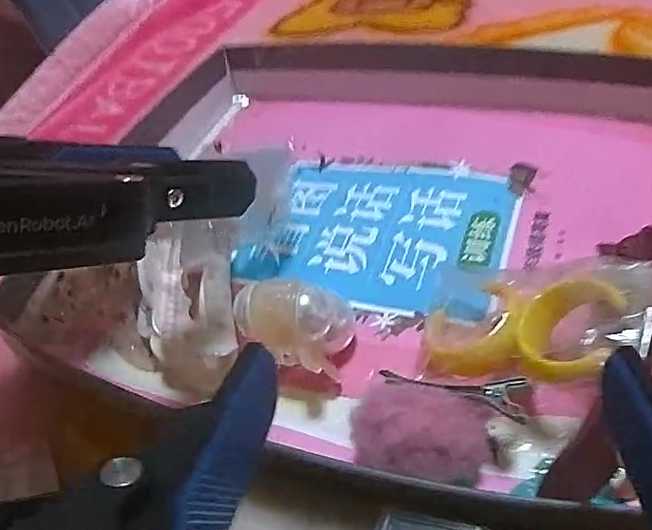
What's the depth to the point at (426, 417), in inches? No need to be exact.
Around 6 in.
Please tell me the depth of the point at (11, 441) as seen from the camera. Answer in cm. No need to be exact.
Its depth is about 22 cm.
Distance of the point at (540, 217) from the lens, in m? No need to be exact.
0.24 m from the camera.
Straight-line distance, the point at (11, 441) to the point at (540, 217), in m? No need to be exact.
0.25 m or so.
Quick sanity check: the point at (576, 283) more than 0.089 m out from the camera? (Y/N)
Y
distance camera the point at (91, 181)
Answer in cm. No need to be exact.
12 cm from the camera.
